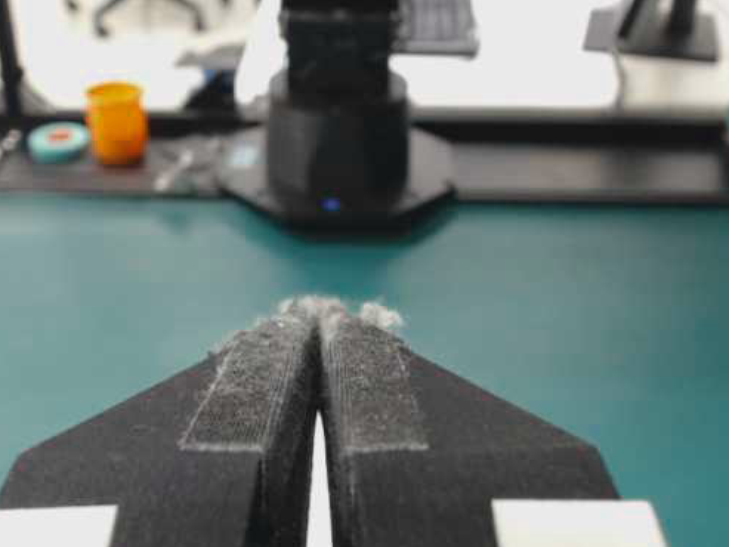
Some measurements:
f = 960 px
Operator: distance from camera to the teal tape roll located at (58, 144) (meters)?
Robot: The teal tape roll located at (58, 144) sits about 0.888 meters away.
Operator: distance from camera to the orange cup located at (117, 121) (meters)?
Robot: The orange cup located at (117, 121) sits about 0.861 meters away.
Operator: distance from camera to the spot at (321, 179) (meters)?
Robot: The spot at (321, 179) sits about 0.788 meters away.
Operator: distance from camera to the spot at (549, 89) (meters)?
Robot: The spot at (549, 89) sits about 1.122 meters away.
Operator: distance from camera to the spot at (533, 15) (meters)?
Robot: The spot at (533, 15) sits about 1.392 meters away.
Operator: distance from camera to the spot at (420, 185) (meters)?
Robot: The spot at (420, 185) sits about 0.828 meters away.
